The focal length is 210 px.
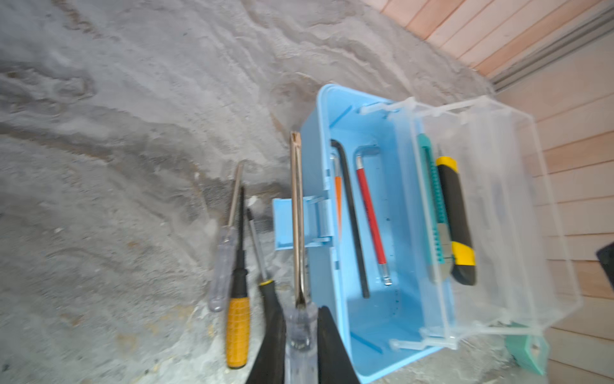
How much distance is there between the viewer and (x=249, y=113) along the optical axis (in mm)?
262

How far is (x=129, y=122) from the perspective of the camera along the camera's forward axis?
0.684 feet

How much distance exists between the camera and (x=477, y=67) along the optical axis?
0.58 m

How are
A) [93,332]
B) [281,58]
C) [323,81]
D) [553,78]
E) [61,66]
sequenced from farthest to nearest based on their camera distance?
[553,78] → [323,81] → [281,58] → [61,66] → [93,332]

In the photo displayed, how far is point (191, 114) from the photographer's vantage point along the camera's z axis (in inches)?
9.21

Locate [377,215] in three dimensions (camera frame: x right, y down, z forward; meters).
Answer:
(0.112, 0.024, 0.314)

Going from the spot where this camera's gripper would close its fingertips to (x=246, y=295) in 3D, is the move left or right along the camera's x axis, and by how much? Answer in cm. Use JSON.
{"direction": "left", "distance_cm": 5.3}

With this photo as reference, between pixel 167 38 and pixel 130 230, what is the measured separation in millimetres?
198

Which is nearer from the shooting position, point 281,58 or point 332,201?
point 332,201

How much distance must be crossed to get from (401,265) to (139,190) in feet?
1.06

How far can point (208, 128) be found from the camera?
238 millimetres

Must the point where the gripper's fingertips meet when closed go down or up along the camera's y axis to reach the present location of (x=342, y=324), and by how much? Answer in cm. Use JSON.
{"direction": "down", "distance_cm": 5.2}

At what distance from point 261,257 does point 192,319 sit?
0.266 feet

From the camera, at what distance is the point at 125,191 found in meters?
0.20

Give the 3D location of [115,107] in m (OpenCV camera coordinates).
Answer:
(-0.177, -0.081, 0.206)

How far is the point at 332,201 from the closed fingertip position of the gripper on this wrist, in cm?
12.4

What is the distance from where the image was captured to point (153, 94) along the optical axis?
222 millimetres

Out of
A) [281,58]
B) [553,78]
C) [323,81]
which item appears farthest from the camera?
[553,78]

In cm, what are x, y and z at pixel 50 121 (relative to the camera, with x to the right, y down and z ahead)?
(-21.5, -6.2, 18.4)

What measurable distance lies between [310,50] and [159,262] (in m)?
0.33

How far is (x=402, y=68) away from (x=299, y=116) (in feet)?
0.86

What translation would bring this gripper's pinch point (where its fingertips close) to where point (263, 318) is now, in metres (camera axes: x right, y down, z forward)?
(-0.039, 0.069, 0.134)

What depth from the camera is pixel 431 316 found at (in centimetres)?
21.2

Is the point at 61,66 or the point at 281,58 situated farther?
the point at 281,58

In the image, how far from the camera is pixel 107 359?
0.565ft

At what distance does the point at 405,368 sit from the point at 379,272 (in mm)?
124

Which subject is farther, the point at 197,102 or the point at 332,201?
the point at 197,102
